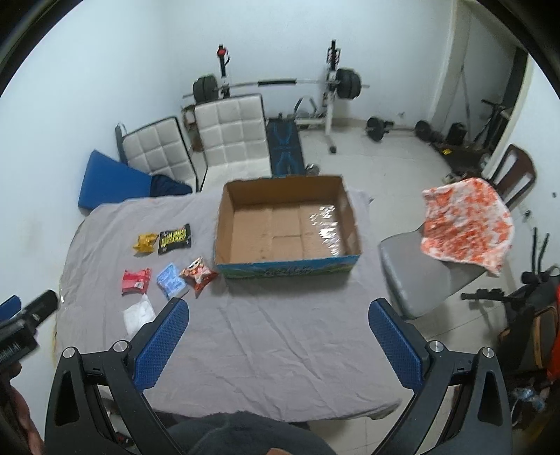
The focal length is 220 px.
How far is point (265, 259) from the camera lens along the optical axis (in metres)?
0.59

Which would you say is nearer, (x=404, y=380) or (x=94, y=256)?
(x=404, y=380)

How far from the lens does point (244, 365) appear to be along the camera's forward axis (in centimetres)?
44.0

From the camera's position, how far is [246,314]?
50.8 cm

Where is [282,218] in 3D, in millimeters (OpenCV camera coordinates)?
(12, -56, 657)

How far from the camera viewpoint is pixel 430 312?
1113 millimetres

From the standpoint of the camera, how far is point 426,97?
176.8 centimetres

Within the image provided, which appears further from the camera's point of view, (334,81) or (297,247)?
(334,81)

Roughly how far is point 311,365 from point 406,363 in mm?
442

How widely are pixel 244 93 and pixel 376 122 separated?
55.64 inches

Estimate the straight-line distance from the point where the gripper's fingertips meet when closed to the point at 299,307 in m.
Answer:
0.41

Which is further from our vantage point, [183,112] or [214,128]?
[183,112]

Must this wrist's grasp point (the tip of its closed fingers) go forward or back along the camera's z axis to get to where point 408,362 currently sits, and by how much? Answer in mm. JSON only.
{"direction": "back", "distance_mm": 62}

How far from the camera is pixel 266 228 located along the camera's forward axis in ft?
2.10

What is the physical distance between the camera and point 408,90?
5.695ft

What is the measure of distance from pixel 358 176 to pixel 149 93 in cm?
185.2

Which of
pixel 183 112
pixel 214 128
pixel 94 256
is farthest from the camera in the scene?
pixel 183 112

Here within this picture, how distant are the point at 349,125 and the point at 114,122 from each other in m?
2.38

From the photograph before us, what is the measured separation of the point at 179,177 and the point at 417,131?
278.1 centimetres

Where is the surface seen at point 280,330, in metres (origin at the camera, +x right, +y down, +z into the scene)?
(0.004, 0.223, 0.485)

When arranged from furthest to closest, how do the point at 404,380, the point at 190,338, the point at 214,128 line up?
the point at 214,128 > the point at 190,338 > the point at 404,380

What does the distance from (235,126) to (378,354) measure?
124.7 cm

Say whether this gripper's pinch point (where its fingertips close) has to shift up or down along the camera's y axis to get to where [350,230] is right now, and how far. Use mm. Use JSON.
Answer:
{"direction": "up", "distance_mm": 54}

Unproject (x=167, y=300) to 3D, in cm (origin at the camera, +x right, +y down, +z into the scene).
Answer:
(-30.8, 17.7, 52.8)

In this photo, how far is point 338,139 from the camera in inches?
82.55

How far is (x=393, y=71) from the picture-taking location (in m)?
1.56

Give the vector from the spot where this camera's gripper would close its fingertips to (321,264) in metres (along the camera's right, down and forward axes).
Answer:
(0.099, 0.027, 0.370)
